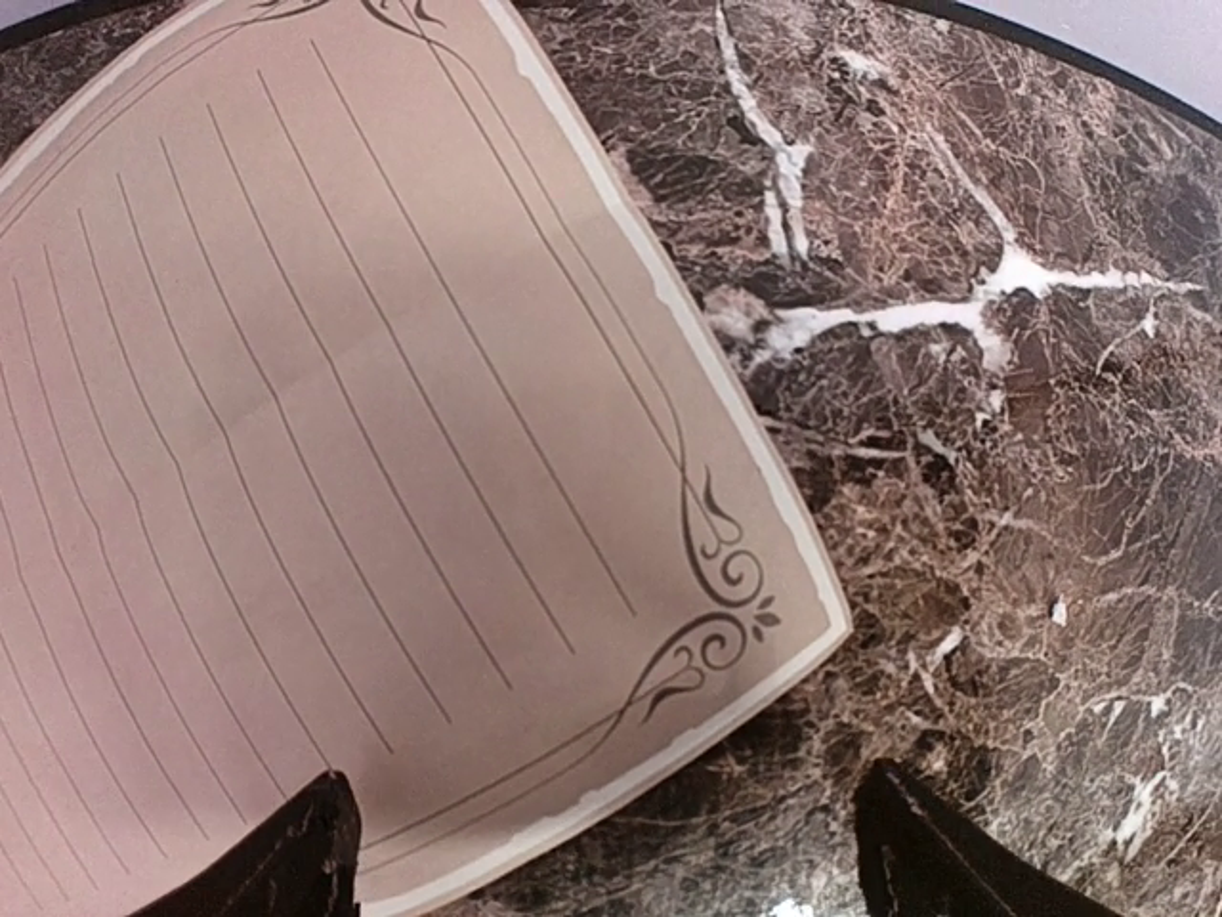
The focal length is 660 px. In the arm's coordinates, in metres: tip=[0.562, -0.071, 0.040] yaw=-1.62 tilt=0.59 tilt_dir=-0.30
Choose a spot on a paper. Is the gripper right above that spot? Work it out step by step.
Paper: at (396, 488)
Going straight down, the gripper lands at: (593, 772)
Offset right in the image ≈ -0.035 m
Offset up in the image ≈ 0.051 m
Image right, in the arm's axes = (cos(yaw), sin(yaw)) = (cos(-1.62), sin(-1.62)) = (-0.049, -0.999)
Image up, in the arm's axes = (-sin(yaw), cos(yaw)) = (0.999, -0.049)
Move = offset right * image right + offset up * image up = -0.035 * (-0.049, -0.999) + 0.051 * (0.999, -0.049) = (0.053, 0.032) m
New position = tip + move = (0.562, -0.071) + (0.053, 0.032) = (0.615, -0.039) m
Length of the move = sqrt(0.053^2 + 0.032^2) = 0.062 m
Lined up (within 0.02 m)? 0.062 >= 0.02, so no
